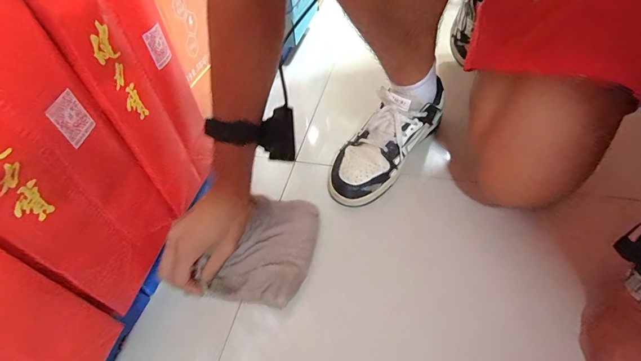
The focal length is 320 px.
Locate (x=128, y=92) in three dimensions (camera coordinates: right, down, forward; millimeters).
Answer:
(-197, -90, 329)

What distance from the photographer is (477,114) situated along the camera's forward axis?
1.548 ft

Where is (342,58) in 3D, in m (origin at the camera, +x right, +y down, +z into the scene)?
(0.052, -0.288, 0.756)

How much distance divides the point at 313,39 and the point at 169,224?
1.693ft

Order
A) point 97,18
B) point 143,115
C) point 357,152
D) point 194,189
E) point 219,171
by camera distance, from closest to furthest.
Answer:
1. point 97,18
2. point 143,115
3. point 219,171
4. point 194,189
5. point 357,152

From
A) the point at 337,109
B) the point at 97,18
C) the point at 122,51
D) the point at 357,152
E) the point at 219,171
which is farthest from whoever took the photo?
the point at 337,109

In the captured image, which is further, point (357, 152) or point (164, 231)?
point (357, 152)

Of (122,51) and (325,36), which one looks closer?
(122,51)

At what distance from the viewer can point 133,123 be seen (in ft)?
1.13

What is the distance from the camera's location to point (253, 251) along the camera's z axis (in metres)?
0.45

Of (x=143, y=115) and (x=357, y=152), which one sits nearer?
(x=143, y=115)

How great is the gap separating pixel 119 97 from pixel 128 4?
0.297 ft

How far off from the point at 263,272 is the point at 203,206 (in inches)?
4.60

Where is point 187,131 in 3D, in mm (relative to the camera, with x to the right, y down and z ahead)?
(-179, -66, 432)

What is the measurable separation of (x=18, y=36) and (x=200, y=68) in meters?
0.25

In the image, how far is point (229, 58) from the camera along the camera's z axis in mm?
345

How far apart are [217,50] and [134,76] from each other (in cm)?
9.0

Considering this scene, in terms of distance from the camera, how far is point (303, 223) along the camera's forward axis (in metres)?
0.46

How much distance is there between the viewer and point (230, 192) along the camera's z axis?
402 mm

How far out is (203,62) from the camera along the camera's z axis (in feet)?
1.58

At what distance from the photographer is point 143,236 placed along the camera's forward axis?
0.38m

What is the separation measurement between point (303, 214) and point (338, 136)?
0.24 m

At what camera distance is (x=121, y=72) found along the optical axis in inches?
12.51
